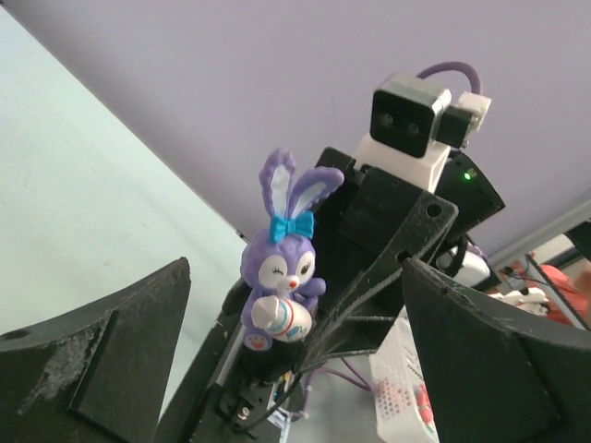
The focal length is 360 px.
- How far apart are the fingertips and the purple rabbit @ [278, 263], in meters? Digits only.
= 0.011
